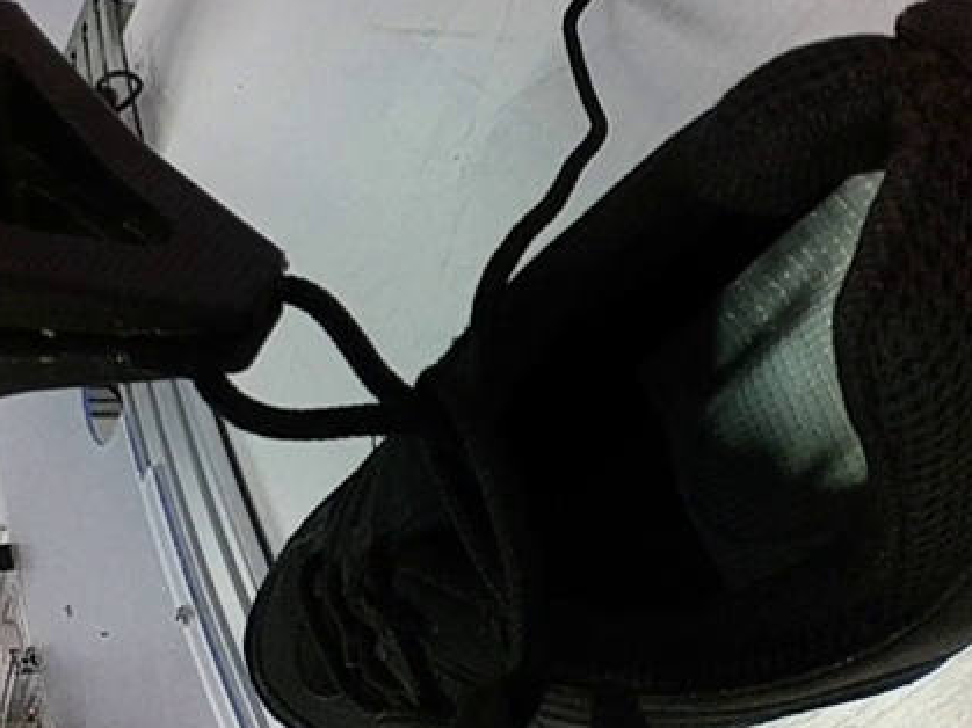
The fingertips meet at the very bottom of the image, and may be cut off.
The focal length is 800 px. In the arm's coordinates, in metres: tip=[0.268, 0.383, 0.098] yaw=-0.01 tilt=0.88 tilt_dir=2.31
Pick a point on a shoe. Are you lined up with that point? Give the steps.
Shoe: at (896, 341)
Where the gripper would land if lowered vertically: (835, 577)
Gap right in the picture ≈ 0.046 m
Gap up in the picture ≈ 0.042 m
Picture right, in the arm's axes = (cos(yaw), sin(yaw)) = (cos(-0.01), sin(-0.01)) = (1.000, -0.010)
Picture up, in the arm's axes = (-sin(yaw), cos(yaw)) = (0.010, 1.000)
Move = gap right × picture right + gap up × picture up = 0.046 × (1.000, -0.010) + 0.042 × (0.010, 1.000) = (0.046, 0.042) m
New position = tip + move = (0.268, 0.383) + (0.046, 0.042) = (0.314, 0.425) m
Length of the move = √(0.046² + 0.042²) = 0.062 m
Lined up (within 0.02 m)? 0.062 ≥ 0.02, so no
